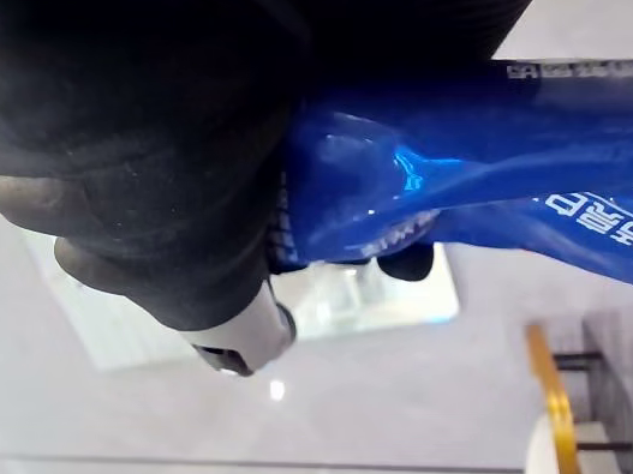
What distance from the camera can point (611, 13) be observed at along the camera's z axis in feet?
0.896

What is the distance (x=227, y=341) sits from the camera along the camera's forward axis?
85 millimetres

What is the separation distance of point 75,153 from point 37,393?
3.018 ft

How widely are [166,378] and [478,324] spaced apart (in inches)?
18.58

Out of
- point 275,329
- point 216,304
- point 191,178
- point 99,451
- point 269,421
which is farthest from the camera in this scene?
point 99,451

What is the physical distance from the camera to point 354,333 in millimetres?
442

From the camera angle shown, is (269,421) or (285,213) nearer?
(285,213)

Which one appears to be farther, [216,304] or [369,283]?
[369,283]

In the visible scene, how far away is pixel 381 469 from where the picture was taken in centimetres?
49.1

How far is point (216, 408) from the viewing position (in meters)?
0.559

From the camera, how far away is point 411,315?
0.406 m

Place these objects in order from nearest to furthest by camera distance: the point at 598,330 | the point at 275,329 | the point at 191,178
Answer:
the point at 191,178 → the point at 275,329 → the point at 598,330

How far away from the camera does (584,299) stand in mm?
343

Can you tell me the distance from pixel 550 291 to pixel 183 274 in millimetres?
379

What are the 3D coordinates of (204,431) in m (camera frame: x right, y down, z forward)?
(-0.182, 0.318, 0.582)

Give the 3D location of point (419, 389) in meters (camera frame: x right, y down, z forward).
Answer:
(0.124, 0.183, 0.437)

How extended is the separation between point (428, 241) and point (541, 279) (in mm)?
306

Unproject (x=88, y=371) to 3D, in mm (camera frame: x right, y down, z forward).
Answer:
(-406, 239, 630)

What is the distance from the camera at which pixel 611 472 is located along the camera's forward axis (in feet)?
0.956

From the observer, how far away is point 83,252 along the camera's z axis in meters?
0.065

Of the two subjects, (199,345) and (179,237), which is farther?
(199,345)

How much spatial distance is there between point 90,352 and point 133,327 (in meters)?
0.127

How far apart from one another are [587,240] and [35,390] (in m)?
0.946
